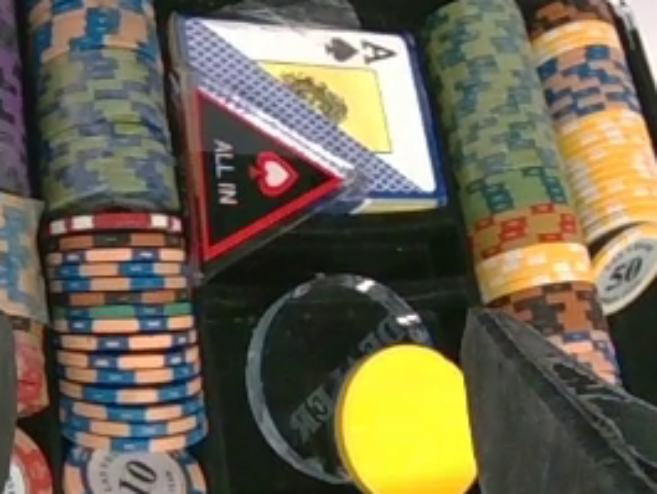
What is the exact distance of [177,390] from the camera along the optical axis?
0.28 m

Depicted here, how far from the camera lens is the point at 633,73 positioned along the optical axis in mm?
420

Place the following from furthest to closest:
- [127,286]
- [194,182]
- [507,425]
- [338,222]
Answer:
[338,222] > [194,182] > [127,286] > [507,425]

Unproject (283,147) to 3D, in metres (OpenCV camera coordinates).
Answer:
(-0.015, -0.031, 0.334)

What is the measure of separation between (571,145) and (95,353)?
0.637 ft

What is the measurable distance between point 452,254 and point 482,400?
223 mm

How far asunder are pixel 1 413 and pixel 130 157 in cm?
16.3

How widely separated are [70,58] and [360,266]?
0.12m

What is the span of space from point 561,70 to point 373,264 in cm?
10.6

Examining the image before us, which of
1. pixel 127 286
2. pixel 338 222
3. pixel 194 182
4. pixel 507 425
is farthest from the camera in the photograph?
pixel 338 222

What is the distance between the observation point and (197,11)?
1.128ft

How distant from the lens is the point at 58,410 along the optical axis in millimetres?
281

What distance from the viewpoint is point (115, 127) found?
0.29 metres

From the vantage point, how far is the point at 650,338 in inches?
15.65

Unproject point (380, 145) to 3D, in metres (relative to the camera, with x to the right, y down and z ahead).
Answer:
(0.017, -0.034, 0.358)

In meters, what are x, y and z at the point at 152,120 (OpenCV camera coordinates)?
(-0.051, -0.036, 0.303)

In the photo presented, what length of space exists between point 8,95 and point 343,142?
0.11m

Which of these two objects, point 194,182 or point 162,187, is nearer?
point 162,187

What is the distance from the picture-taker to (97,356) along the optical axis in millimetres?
277

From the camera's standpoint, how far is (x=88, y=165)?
28.9 centimetres

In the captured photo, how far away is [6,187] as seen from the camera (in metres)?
0.28

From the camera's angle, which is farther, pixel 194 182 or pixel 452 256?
pixel 452 256
